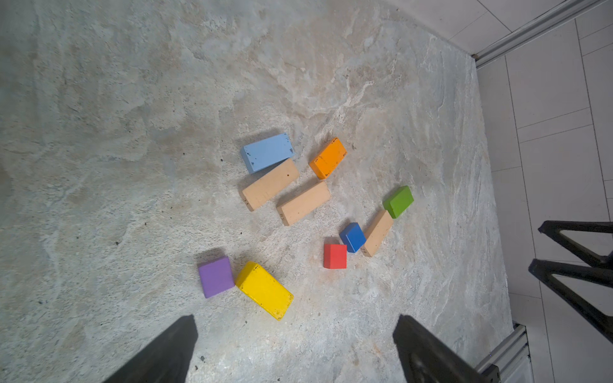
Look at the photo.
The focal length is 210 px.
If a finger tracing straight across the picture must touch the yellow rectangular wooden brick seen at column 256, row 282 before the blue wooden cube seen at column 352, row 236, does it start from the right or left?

left

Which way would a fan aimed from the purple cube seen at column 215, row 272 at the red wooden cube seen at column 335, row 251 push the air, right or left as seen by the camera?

right

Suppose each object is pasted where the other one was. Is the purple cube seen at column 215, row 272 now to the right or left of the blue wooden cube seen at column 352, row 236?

right

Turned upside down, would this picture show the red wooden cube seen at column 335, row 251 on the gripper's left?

yes

